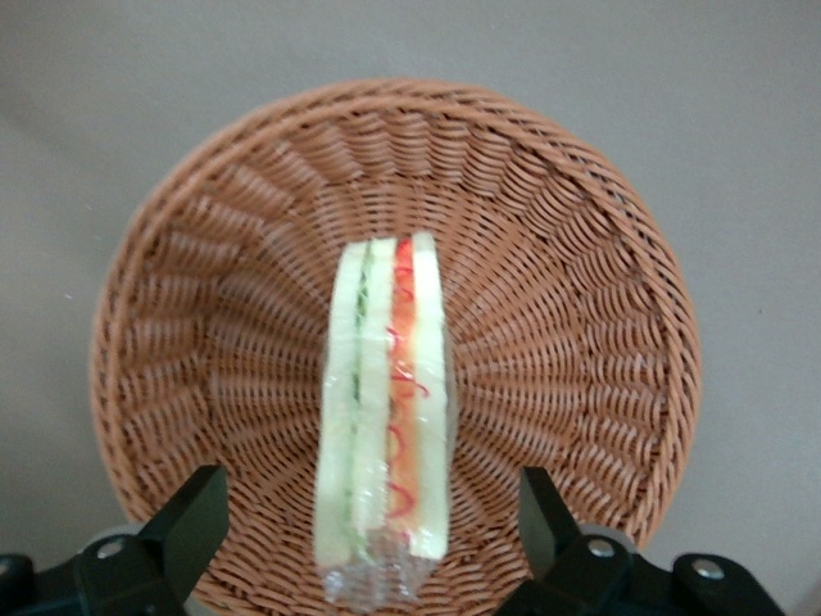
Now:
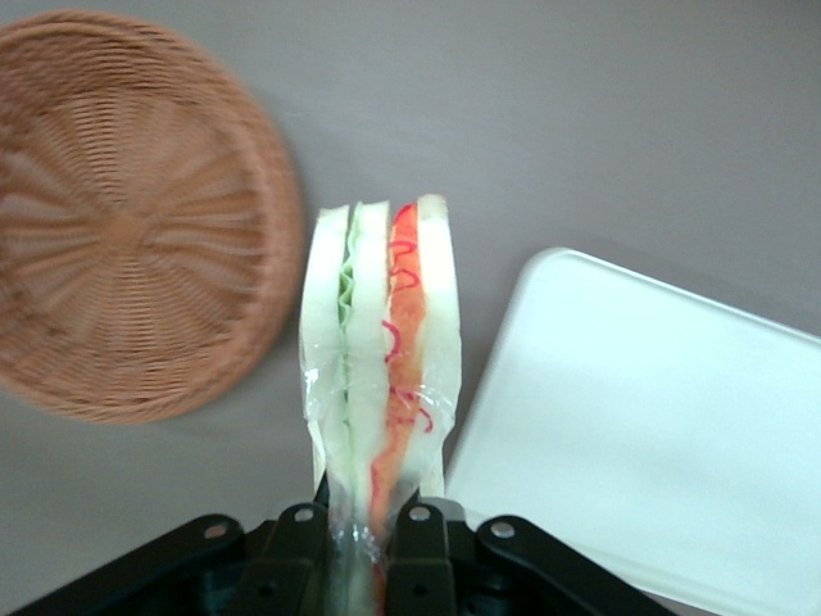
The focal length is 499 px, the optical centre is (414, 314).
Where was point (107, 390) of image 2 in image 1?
[303, 594]
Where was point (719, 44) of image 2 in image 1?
out of view
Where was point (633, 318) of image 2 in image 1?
out of view
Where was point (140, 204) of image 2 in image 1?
hidden
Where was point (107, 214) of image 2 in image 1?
hidden
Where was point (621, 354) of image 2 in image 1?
out of view
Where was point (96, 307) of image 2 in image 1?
[311, 459]
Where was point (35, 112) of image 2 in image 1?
[334, 185]
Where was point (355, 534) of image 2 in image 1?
moved
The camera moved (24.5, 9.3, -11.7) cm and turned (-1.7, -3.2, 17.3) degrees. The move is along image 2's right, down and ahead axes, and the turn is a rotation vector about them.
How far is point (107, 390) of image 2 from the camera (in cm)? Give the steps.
Match in image 1: (303, 594)
Lens distortion: small
Corrected for the turn = (303, 594) rotated by (1.7, 3.2, -17.3) degrees = (417, 589)
Parallax in x = 417 - 107 = 310 px
Pixels from centre = 417 - 414 = 3 px
Depth = (focal length × move right - pixels from centre × move ahead) / parallax = (499 × 24.5 - 3 × (-11.7)) / 310 = (12225.5 - (-35.1)) / 310 = 12260.6 / 310 = 39.6 cm
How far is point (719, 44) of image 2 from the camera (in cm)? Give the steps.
Match in image 1: out of view, so can't triangulate
Depth ≈ 39.4 cm
